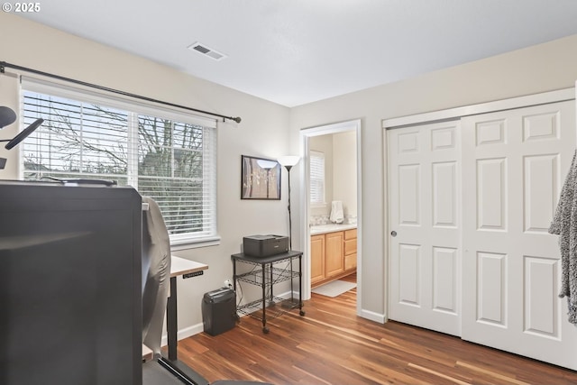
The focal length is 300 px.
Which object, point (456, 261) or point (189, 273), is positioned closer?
point (189, 273)

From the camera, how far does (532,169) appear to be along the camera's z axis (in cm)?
247

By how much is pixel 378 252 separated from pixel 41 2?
133 inches

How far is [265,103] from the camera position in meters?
3.78

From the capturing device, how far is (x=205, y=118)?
10.3 feet

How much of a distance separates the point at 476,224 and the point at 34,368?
10.1 feet

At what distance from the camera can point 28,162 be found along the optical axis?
6.86 ft

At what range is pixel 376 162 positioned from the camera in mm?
3295

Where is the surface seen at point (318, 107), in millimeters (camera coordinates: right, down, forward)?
(380, -1066, 3812)

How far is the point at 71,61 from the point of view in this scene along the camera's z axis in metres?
2.23

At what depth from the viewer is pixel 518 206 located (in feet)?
8.30

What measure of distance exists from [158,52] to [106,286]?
2.40m

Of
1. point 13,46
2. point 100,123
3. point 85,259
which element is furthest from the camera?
point 100,123

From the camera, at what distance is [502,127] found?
2613 mm

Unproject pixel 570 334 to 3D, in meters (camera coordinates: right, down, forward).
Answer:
(2.16, 1.08, 2.32)

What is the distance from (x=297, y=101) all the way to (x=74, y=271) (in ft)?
11.6

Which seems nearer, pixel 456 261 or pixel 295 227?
pixel 456 261

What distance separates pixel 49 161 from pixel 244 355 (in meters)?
2.13

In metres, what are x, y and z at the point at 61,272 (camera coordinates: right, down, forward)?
(-0.45, 0.16, 0.60)

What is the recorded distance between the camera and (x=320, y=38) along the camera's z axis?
229 cm

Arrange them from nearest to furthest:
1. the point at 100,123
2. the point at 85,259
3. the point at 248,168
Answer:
the point at 85,259 < the point at 100,123 < the point at 248,168

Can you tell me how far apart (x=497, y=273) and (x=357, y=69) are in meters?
2.21

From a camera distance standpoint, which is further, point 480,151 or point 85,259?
point 480,151
